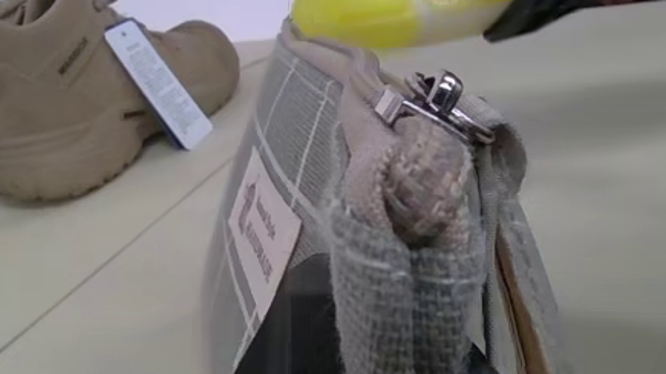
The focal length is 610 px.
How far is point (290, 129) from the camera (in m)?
0.14
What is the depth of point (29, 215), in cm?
41.4
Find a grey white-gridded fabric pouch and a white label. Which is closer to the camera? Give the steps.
Grey white-gridded fabric pouch: at (400, 173), depth ~ 6.3 cm
White label: at (164, 92), depth ~ 45.8 cm
Depths: 6.3 < 45.8
Answer: grey white-gridded fabric pouch
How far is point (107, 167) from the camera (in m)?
0.43
